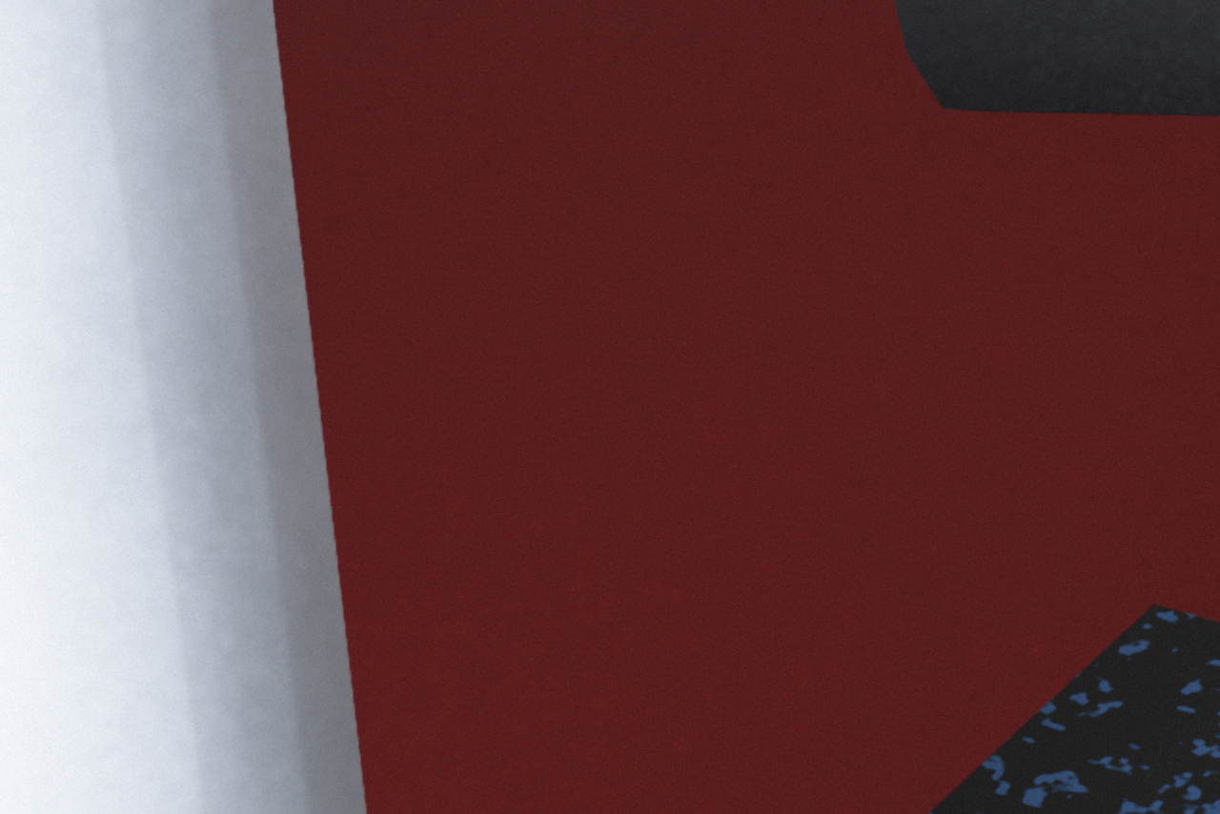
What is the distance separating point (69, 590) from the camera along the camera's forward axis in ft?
1.235

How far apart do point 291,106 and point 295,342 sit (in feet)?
10.077

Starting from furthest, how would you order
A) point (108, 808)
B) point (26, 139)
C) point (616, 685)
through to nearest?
point (616, 685) > point (108, 808) > point (26, 139)

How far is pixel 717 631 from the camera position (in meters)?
2.203

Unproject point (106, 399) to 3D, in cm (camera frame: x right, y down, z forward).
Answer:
(-6.8, -0.1, 37.1)

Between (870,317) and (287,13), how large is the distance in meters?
1.374

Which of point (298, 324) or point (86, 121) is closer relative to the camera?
point (86, 121)

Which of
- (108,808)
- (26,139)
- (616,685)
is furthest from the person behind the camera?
(616,685)

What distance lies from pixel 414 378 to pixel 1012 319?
1.906ft

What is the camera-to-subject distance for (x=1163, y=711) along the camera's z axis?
0.808 m

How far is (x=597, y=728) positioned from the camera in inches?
83.12

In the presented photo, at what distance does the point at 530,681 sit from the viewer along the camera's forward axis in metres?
2.186

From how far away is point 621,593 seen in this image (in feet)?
7.476

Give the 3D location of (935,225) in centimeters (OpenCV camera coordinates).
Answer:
(33.0, -18.4, 280.0)

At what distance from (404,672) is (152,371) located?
1872 millimetres

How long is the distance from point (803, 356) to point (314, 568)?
2.205m

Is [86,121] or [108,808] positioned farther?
[108,808]

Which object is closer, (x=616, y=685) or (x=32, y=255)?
(x=32, y=255)

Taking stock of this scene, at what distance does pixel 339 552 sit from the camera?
95.27 inches

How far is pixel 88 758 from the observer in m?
0.383

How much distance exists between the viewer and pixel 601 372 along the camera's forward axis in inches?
103.92

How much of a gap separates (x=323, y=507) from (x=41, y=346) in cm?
5.7

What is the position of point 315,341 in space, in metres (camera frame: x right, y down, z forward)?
(-0.299, -0.066, 2.810)
